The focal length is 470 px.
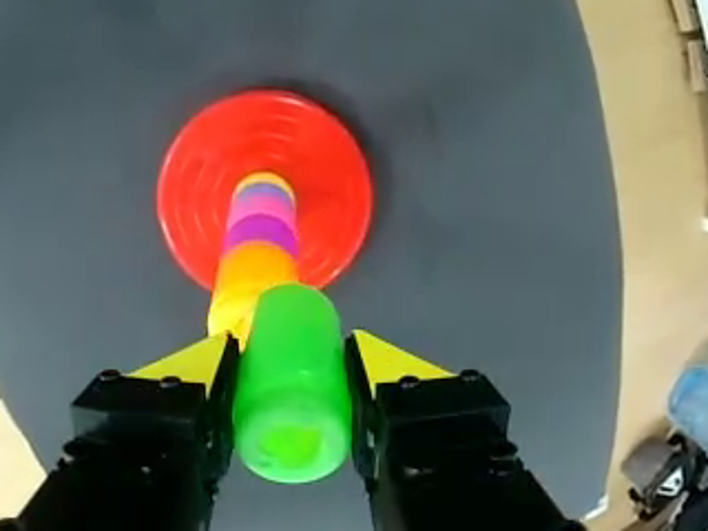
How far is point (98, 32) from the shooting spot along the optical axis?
0.307 meters

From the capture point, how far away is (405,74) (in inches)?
14.14

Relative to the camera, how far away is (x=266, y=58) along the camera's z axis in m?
0.338

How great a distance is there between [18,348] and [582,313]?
57.6 cm

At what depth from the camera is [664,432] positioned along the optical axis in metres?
1.632

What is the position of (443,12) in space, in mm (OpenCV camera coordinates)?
(80, -209, 348)

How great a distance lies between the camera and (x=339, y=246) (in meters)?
0.371

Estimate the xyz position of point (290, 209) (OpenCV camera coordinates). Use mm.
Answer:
(-38, -34, 280)

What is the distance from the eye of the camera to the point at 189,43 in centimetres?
32.4

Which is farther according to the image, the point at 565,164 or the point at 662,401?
the point at 662,401

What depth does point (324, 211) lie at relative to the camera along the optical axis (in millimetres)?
360

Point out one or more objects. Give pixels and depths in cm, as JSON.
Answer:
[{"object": "green cylinder", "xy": [293, 414], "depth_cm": 9.1}]

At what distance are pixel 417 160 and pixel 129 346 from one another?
30.5 cm

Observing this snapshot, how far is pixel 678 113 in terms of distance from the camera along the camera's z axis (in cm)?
121.0

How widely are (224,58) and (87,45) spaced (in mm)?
121

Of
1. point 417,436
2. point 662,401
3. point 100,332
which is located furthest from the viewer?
point 662,401

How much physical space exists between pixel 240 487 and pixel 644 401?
1.690 m

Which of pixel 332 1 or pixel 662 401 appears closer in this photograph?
pixel 332 1
